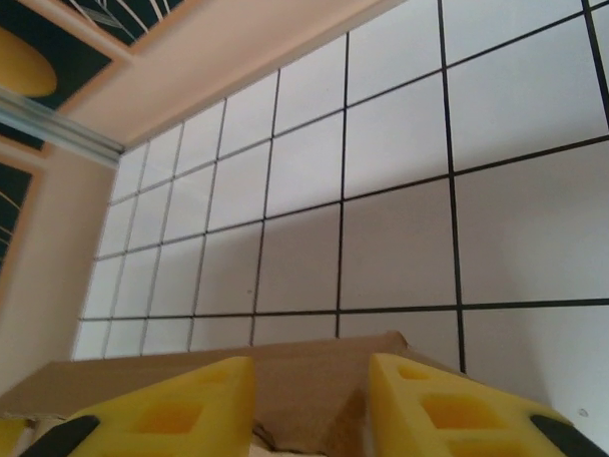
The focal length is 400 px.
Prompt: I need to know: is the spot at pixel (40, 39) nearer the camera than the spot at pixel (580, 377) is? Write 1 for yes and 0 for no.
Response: 0

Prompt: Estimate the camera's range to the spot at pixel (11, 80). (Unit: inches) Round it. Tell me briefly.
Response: The camera is 24 inches from the spot at pixel (11, 80).

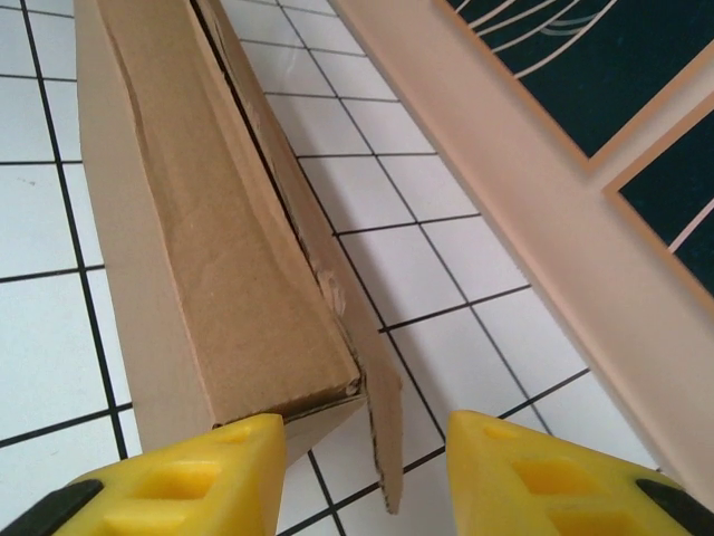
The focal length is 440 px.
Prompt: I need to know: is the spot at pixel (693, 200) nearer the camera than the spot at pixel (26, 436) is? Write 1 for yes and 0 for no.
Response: 0

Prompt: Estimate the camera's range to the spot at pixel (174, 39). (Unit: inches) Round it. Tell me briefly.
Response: The camera is 8 inches from the spot at pixel (174, 39).

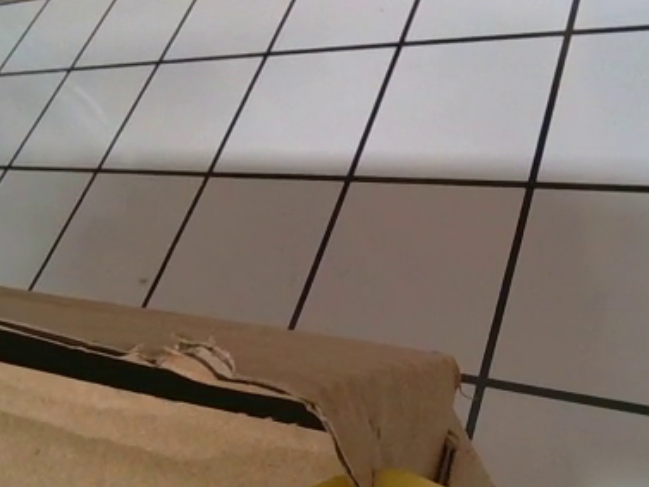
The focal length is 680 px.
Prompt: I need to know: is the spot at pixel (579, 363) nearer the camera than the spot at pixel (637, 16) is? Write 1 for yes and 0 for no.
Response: 1

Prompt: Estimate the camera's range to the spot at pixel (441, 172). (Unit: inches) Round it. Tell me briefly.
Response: The camera is 14 inches from the spot at pixel (441, 172).

